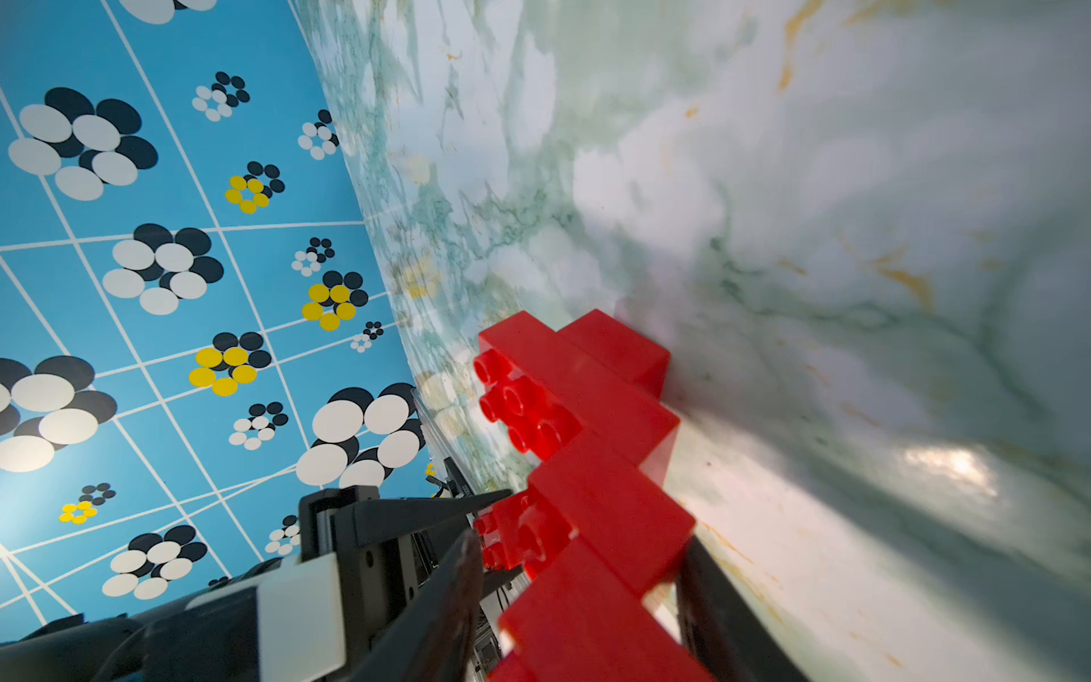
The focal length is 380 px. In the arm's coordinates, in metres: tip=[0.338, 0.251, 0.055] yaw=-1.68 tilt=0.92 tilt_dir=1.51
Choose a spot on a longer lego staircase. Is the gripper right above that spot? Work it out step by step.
Longer lego staircase: pixel (595, 407)
Spot straight below the gripper: (689, 460)
Error right in the image ~ -0.013 m
Error up in the image ~ 0.025 m
Image right, in the arm's axes = (cos(yaw), sin(yaw)) = (cos(-1.68), sin(-1.68)) = (-0.109, -0.994)
Image up, in the arm's axes = (-sin(yaw), cos(yaw)) = (0.994, -0.109)
Move = error right * image right + error up * image up = -0.013 * (-0.109, -0.994) + 0.025 * (0.994, -0.109) = (0.026, 0.010) m
Target = tip + move = (0.338, 0.251) + (0.026, 0.010) = (0.364, 0.261) m
Length of the move = sqrt(0.026**2 + 0.010**2) = 0.028 m
Lined up (within 0.02 m)? 0.028 >= 0.02, so no
